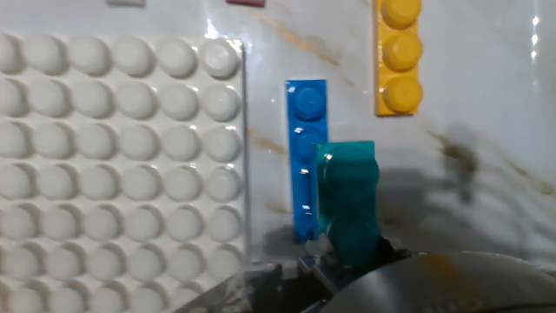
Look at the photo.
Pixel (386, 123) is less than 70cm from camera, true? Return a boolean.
true
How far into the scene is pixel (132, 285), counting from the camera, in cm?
It's about 32.0cm away.
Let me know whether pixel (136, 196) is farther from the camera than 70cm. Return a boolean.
false
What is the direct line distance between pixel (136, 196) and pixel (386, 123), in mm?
Roughly 212mm in a straight line.
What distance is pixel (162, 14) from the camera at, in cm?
I'd estimate 31.8cm.
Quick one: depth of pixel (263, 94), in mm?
Roughly 329mm.
